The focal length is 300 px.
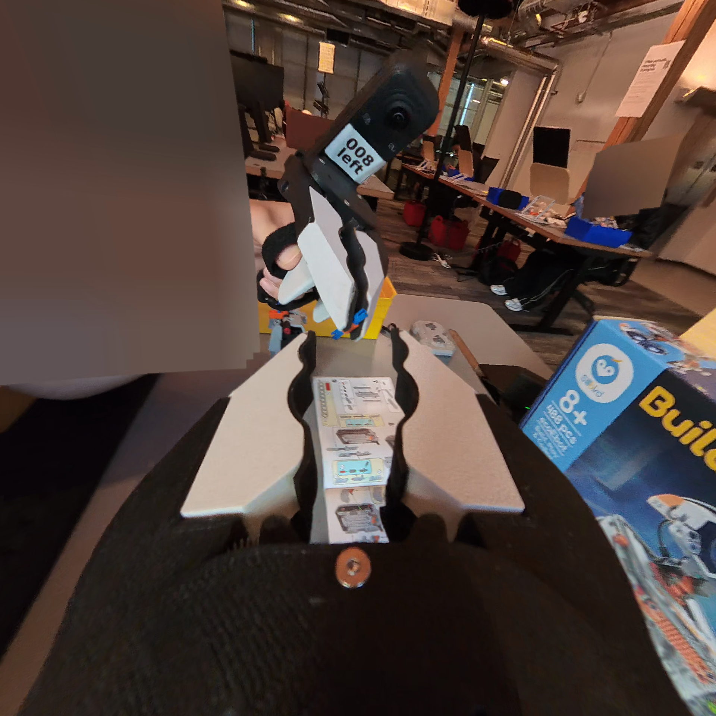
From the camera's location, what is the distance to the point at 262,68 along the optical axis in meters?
4.61

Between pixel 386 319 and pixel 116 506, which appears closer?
pixel 116 506

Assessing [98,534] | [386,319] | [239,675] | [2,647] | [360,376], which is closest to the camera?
[239,675]

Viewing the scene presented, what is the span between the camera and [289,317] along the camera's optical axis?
37.0cm

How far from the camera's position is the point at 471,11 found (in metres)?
2.31

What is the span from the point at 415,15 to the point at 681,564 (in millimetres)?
7326

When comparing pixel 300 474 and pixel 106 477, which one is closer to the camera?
pixel 300 474

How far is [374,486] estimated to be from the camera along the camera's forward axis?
1.079ft

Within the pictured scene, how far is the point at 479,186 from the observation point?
3.44 metres

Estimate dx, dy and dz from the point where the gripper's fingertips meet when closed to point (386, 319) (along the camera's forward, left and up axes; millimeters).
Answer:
(490, -63, 69)

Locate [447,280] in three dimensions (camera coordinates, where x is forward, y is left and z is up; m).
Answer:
(2.935, -0.873, 0.752)

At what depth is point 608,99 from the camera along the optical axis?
15.169ft

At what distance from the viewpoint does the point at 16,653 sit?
0.20 meters

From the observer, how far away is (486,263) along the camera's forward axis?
9.484 ft

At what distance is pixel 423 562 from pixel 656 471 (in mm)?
235

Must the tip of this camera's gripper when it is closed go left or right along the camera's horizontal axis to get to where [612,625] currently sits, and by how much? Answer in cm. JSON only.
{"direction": "right", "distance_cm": 4.1}

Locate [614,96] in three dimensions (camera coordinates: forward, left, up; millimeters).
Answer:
(4539, -3868, 3947)

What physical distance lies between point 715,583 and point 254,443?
0.26m

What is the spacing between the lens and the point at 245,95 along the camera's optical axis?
416.5 centimetres

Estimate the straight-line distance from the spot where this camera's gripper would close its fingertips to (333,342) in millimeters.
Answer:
389

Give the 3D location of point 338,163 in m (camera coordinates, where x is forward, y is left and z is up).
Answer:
(0.238, 0.016, 0.154)

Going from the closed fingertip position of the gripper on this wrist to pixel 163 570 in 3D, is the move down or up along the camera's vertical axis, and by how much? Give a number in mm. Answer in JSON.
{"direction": "down", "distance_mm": 51}

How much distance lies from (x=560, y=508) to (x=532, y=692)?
0.110 ft

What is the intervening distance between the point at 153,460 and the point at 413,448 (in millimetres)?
341

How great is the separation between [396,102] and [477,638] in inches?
10.01

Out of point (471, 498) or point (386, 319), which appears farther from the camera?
point (386, 319)

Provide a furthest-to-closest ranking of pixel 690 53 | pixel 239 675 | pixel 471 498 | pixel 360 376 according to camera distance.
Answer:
pixel 690 53, pixel 360 376, pixel 471 498, pixel 239 675
